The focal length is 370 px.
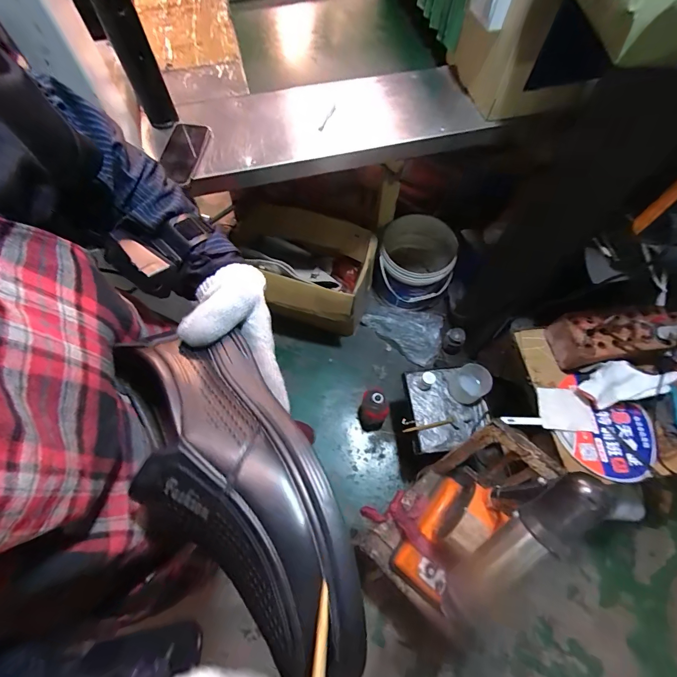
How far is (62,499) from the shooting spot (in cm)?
19.0

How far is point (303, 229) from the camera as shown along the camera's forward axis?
51.96 inches

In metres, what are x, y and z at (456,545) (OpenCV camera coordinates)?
(0.219, 0.384, 0.680)

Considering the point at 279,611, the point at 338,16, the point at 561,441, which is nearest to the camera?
the point at 279,611

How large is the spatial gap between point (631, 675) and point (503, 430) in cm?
97.1

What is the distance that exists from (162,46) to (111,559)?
49.47 inches

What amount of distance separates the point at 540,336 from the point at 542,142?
0.504 metres

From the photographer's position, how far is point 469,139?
83.7cm

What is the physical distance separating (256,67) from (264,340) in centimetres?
130.5

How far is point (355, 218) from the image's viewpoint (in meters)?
1.515

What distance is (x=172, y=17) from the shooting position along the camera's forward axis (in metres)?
1.033

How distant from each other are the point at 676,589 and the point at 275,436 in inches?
61.21

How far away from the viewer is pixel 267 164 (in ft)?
2.526

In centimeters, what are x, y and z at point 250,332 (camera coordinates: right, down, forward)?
(-7.6, -0.5, 31.4)

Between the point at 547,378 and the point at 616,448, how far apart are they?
0.632 ft

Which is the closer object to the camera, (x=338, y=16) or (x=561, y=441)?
(x=561, y=441)

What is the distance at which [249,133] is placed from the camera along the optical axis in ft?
2.637

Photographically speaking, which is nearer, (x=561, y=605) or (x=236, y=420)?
(x=236, y=420)

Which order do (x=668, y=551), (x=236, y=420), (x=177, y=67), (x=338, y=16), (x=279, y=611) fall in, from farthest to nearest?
(x=338, y=16) → (x=668, y=551) → (x=177, y=67) → (x=236, y=420) → (x=279, y=611)

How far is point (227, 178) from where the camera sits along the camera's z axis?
79.7cm

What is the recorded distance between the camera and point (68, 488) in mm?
192

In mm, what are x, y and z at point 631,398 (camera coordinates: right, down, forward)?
(620, 127, 775)

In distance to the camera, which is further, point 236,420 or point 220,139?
point 220,139
